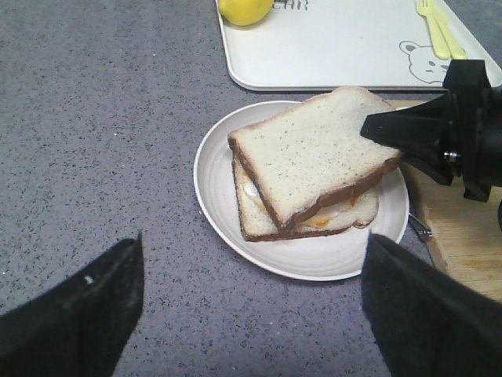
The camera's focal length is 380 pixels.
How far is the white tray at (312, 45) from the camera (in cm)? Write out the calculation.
Actual size ≈ 29.8 cm
Opposite edges: (224, 45), (430, 44)
Apparent size = √((430 − 224)² + (45 − 44)²) = 206 px
Depth = focal length × actual size / apparent size = 380 × 29.8 / 206 = 55.0 cm
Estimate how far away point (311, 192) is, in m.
0.301
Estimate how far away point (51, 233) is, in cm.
31.1
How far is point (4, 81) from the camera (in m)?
0.403
